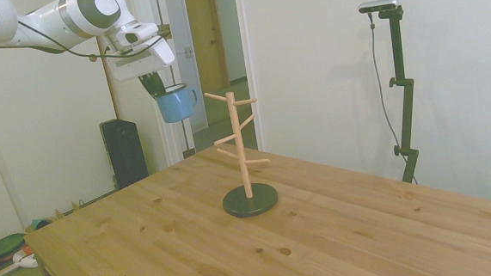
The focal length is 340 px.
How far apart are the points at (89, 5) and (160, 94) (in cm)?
27.3
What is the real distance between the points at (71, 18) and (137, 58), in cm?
17.6
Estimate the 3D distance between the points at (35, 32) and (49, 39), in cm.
2.7
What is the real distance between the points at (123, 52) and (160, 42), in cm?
10.4
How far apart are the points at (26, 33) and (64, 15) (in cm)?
7.7
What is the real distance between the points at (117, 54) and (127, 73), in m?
0.053
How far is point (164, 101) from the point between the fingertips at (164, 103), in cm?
1.3
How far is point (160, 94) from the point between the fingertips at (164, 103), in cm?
3.5
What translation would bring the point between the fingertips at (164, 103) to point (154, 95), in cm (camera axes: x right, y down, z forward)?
-2.1, -2.2, -1.9
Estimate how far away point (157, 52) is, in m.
0.784
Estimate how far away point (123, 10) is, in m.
0.789
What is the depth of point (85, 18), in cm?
67.7
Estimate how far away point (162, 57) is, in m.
0.792
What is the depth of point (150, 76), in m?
0.851
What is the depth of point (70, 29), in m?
0.692
